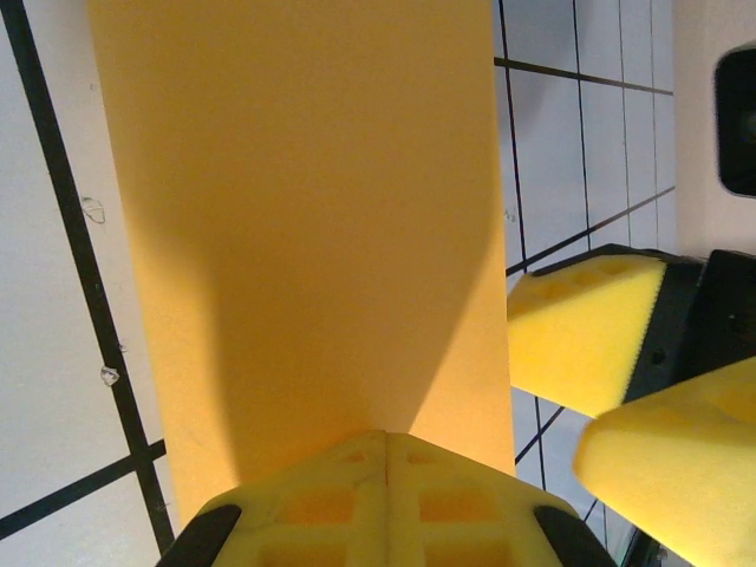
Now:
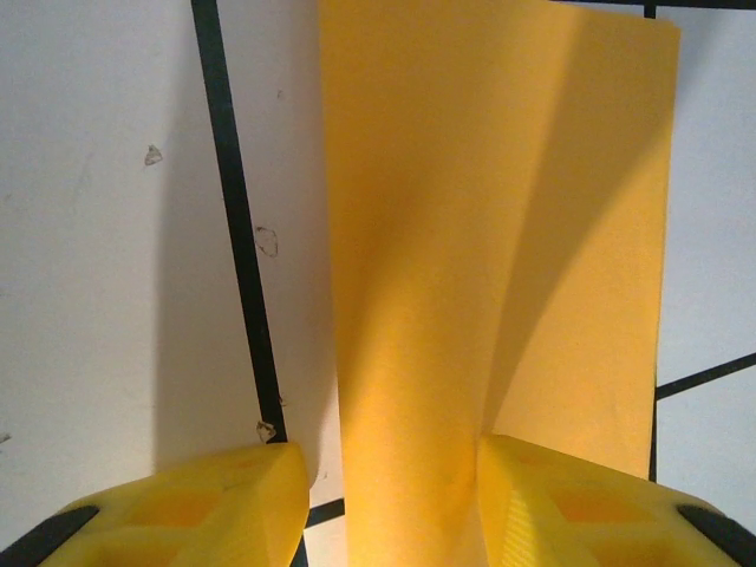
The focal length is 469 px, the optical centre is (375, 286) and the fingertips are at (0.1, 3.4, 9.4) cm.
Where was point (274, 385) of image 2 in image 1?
[113, 335]
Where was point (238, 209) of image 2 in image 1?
[62, 176]
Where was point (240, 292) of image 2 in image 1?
[71, 248]
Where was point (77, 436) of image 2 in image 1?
out of view
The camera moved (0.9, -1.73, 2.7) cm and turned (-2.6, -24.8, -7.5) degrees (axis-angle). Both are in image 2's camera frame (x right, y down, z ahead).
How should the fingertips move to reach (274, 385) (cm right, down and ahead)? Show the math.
In image 1: (113, 335)
Lens distortion: small
Without the rotation = (113, 335) rotated by (2.6, 24.8, 7.5) degrees = (337, 291)
Shift in y = 291 - 385 = -94 px
Pixels from centre = 291 - 286 = 5 px
Depth = (focal length · move down - pixels from centre · move ahead) / shift = (469 · (-1.73) - 5 · 2.7) / (-94) = (-811.37 - 13.5) / (-94) = -824.87 / (-94) = 8.8 cm
Right of the camera = (x - centre x) · depth / focal length = (274 - 375) · 8.8 / 469 = -1.9 cm
Down from the camera = (y - centre y) · depth / focal length = (385 - 286) · 8.8 / 469 = 1.9 cm
From the fingertips = (right, down, depth) - fingertips = (-1.9, 1.9, 8.8) - (0.1, 3.4, 9.4) = (-2.0, -1.5, -0.6) cm
Would closing now pinch that exact spot? maybe
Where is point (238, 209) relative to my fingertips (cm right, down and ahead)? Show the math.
In image 1: (62, 176)
Lens distortion: small
Without the rotation = (62, 176) rotated by (2.6, 24.8, 7.5) degrees = (314, 150)
Shift in x = 314 - 238 = 76 px
Pixels from centre = 314 - 375 = -61 px
Depth = (focal length · move right - pixels from centre · move ahead) / shift = (469 · 0.9 - (-61) · 2.7) / 76 = (422.1 - (-164.7)) / 76 = 586.8 / 76 = 7.7 cm
Right of the camera = (x - centre x) · depth / focal length = (238 - 375) · 7.7 / 469 = -2.2 cm
Down from the camera = (y - centre y) · depth / focal length = (209 - 286) · 7.7 / 469 = -1.3 cm
From the fingertips = (right, down, depth) - fingertips = (-2.2, -1.3, 7.7) - (0.1, 3.4, 9.4) = (-2.3, -4.7, -1.7) cm
Would closing now pinch that exact spot? no
